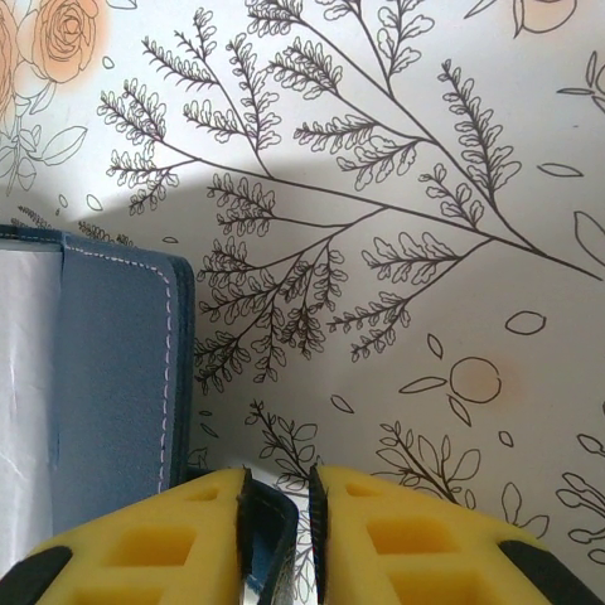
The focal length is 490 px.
At which pixel can you see the blue cover, and how far away, in meters? [115, 366], 0.10 m
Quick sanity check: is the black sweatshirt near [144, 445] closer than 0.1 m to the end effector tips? can't see any black sweatshirt
